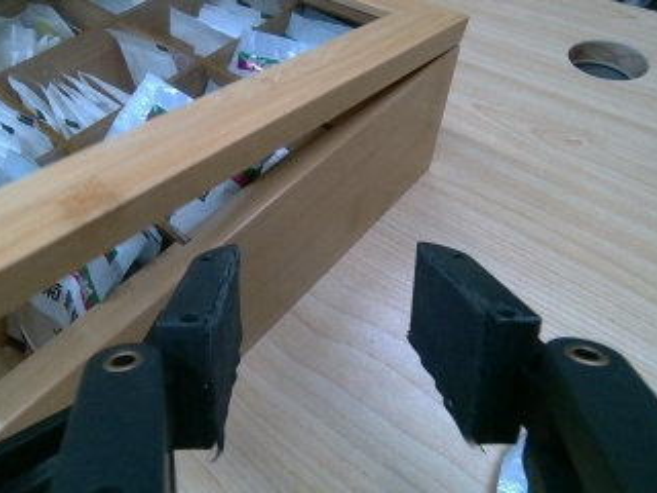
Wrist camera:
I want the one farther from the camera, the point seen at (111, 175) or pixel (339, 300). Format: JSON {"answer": "pixel (339, 300)"}
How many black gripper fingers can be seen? Two fingers
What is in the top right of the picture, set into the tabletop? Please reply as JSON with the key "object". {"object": "round hole in the wooden tabletop"}
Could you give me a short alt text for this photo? Black robot gripper beside a wooden box of small packets
